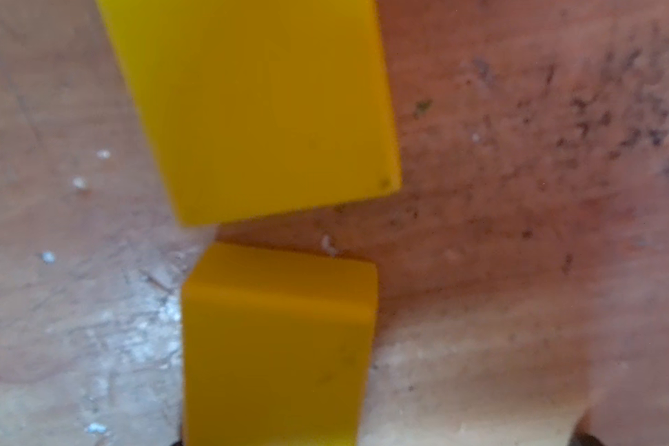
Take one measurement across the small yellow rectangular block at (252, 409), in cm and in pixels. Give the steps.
Actual size ≈ 2.8 cm
Edges: (184, 403), (359, 420)
Size in pixels = √((359 - 184)² + (420 - 403)²) = 176 px
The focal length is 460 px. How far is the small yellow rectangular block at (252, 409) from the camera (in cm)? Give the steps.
Distance = focal length × actual size / size in pixels = 460 × 2.8 / 176 = 7.3 cm
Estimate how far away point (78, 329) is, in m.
0.086
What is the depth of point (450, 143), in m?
0.074
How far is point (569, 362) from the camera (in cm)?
8.9
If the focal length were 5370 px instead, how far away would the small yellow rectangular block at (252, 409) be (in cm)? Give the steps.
Distance = focal length × actual size / size in pixels = 5370 × 2.8 / 176 = 85.4 cm
